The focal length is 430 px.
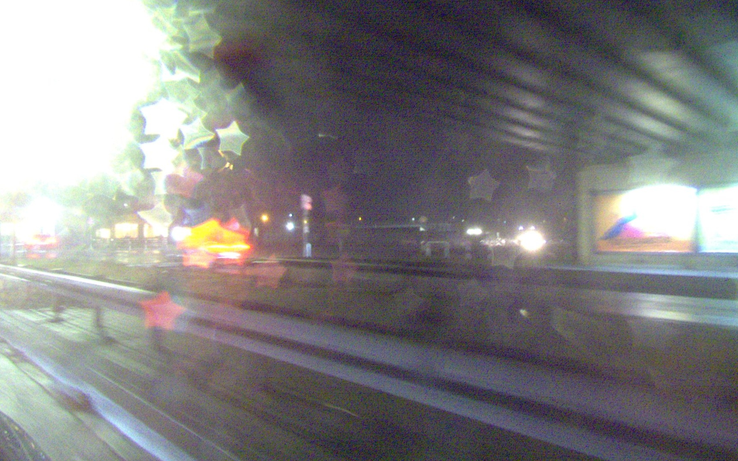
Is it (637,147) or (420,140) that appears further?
(420,140)

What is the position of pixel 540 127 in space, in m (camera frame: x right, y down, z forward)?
(5.61, -3.31, 14.27)

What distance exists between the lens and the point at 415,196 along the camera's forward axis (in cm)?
3009

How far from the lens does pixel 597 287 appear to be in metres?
7.16

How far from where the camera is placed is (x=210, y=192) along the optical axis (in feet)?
161

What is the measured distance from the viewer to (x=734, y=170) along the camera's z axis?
1724 cm

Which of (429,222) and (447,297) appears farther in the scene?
(429,222)

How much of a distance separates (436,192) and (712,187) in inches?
604

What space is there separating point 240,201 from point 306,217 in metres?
34.0

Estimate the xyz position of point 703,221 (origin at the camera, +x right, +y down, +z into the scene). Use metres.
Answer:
(13.56, -0.37, 17.86)

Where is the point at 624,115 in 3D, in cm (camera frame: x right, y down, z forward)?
(774, -340, 1324)

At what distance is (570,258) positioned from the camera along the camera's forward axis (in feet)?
72.3

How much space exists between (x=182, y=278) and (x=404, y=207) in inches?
738

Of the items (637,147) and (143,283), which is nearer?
(143,283)

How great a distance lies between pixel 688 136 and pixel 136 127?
18955 millimetres

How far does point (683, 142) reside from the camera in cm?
1695

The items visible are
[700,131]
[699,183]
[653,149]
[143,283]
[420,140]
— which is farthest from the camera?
[420,140]

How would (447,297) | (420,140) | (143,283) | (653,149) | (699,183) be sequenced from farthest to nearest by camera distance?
1. (420,140)
2. (653,149)
3. (699,183)
4. (143,283)
5. (447,297)

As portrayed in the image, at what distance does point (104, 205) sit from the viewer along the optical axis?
172ft

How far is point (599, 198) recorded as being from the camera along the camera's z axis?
67.0 feet

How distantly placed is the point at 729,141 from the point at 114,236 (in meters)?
57.0

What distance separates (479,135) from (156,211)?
45179 mm

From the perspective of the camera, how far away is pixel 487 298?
10.7 metres
